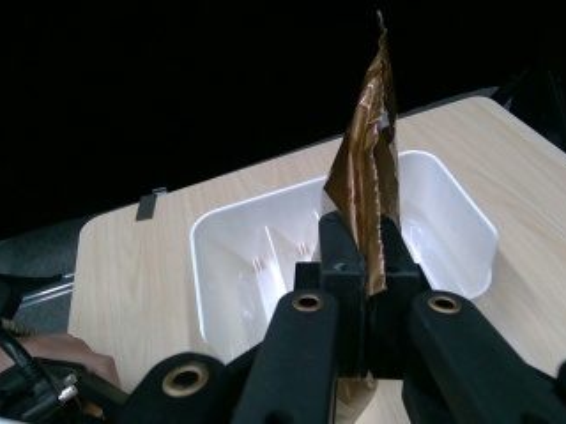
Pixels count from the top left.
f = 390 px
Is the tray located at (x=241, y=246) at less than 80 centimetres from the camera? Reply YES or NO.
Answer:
YES
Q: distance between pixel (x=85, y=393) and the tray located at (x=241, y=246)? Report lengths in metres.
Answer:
0.188 metres
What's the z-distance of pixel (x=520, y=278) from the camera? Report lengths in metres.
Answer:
0.349 metres
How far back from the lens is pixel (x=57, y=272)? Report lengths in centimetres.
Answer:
138.6 centimetres
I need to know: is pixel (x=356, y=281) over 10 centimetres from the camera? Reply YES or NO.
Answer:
NO
